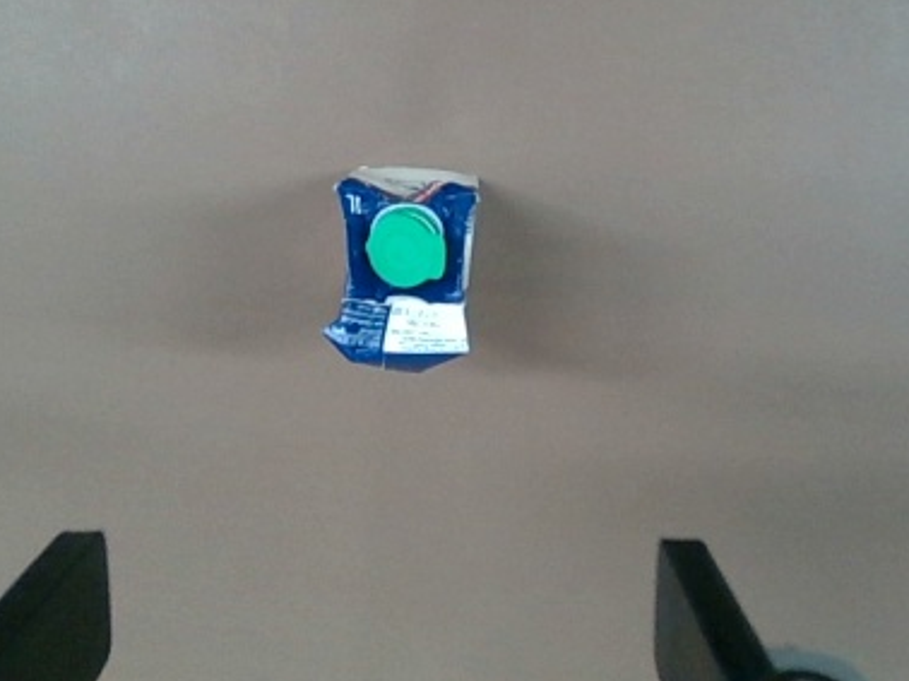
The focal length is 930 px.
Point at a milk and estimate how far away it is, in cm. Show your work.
Pixel: (400, 275)
Edge pixels: (347, 265), (467, 273)
Span in the image = sqrt((467 - 347)**2 + (273 - 265)**2) = 120 px
True span ~ 5.1 cm
Depth = focal length * true span / span in the image = 930 * 5.1 / 120 = 39.5 cm
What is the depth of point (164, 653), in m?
0.606
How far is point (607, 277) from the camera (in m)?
0.581
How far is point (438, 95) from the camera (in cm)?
57.4
